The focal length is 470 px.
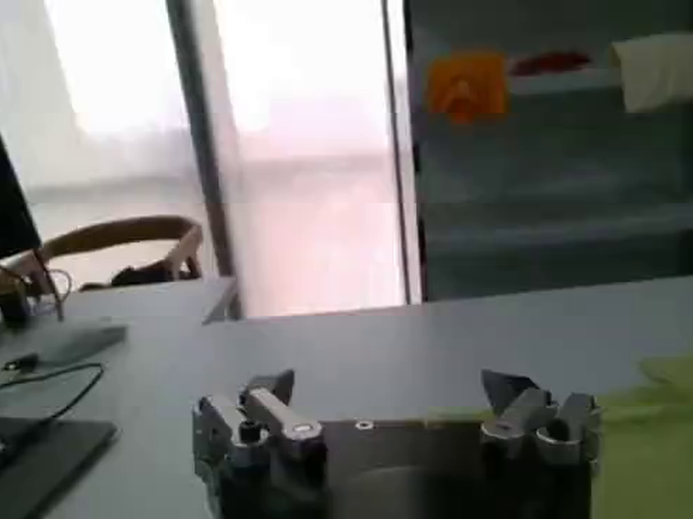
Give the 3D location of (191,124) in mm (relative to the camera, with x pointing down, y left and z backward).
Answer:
(-485, 558, -1698)

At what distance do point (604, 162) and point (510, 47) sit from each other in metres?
0.474

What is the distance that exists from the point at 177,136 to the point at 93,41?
41.6 centimetres

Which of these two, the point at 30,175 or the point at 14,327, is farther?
the point at 30,175

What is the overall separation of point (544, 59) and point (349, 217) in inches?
33.45

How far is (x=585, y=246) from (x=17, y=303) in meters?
1.511

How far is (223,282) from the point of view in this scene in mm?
829

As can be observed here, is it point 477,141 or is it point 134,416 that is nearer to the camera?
point 134,416

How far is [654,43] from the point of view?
1032 mm

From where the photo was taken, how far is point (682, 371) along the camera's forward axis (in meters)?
0.414

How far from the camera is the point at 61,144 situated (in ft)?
5.827

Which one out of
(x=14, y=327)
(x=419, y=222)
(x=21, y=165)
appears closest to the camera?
(x=14, y=327)

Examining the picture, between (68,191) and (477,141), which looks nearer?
(477,141)

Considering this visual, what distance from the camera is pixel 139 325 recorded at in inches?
26.91

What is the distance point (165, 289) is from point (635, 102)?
109.2cm

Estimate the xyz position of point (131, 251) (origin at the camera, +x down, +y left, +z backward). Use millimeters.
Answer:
(-29, 823, -1811)

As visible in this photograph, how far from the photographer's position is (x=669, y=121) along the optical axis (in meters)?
1.417

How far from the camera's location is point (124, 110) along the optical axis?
5.661 ft

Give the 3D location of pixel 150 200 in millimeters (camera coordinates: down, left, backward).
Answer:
(-224, 753, -1814)

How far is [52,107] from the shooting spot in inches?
68.55

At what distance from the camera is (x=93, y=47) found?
167.0 cm

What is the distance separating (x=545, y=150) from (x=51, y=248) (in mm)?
1688

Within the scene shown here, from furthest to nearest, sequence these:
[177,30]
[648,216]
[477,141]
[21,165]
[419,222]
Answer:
[21,165], [177,30], [477,141], [648,216], [419,222]
